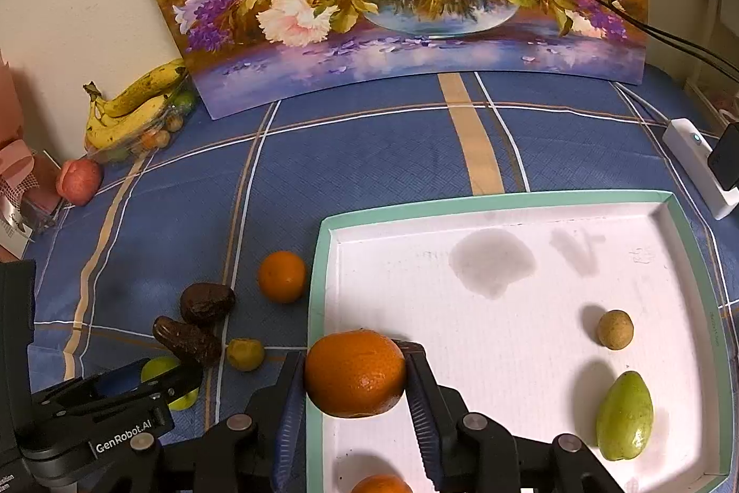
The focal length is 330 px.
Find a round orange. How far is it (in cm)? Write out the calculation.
Location: (281, 278)
Opposite edges: (281, 251), (281, 303)
Size in pixels = 303 - 251 = 52 px
Physical size ≈ 3.5 cm
Distance = focal length * physical size / size in pixels = 330 * 3.5 / 52 = 22.2 cm
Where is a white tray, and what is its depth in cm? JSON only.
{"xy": [523, 359], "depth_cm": 17.6}
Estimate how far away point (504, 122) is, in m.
0.25
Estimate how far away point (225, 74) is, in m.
0.32
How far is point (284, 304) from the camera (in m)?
0.23
